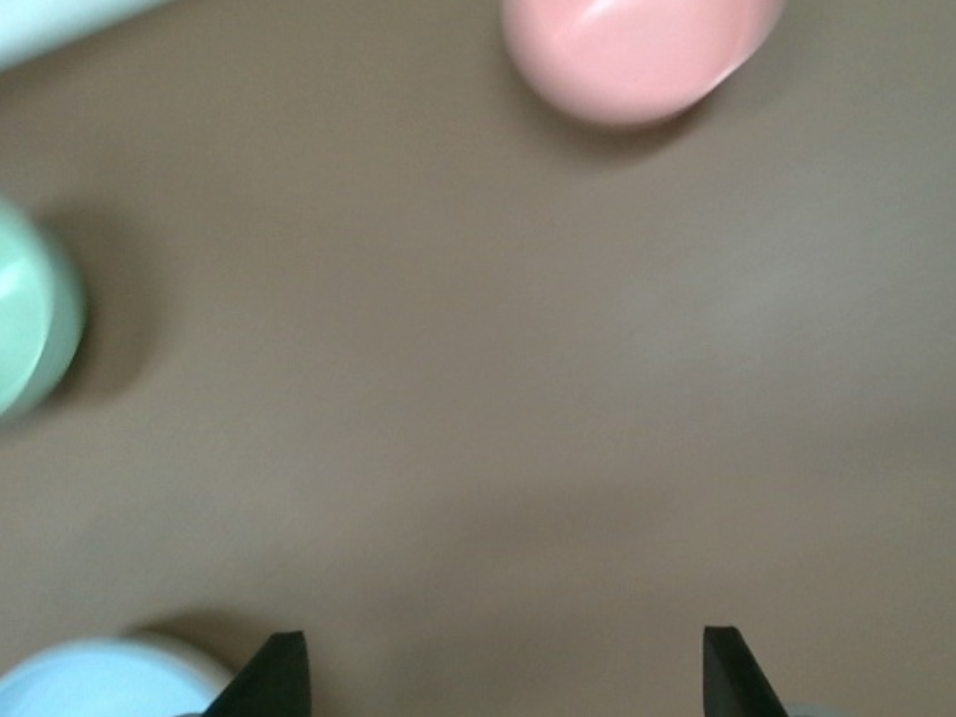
Counting only the direction the gripper points, the blue plate seen at (82, 709) is ahead of the jaw tips by twenty-one centimetres.
The lateral offset of the blue plate seen at (82, 709) from the gripper fingertips is twenty-six centimetres left.
